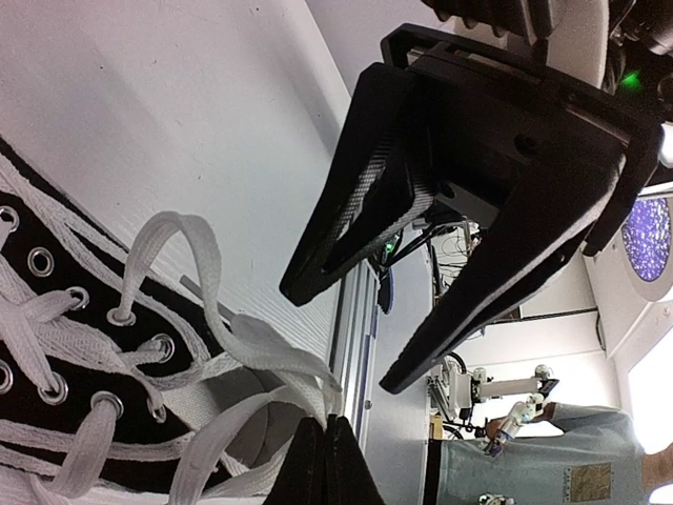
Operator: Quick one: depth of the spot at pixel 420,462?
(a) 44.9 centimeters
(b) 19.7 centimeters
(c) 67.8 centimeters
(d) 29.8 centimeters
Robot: c
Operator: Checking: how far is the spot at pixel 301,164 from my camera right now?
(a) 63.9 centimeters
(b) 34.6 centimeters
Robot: b
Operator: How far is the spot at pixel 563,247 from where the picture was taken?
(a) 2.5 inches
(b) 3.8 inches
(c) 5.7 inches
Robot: b
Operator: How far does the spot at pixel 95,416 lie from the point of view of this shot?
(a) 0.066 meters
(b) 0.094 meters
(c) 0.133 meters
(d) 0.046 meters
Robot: a
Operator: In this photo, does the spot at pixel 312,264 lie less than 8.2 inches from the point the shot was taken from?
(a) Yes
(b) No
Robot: a
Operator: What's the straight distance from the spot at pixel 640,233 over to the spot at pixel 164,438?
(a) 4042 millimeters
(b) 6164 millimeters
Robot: a
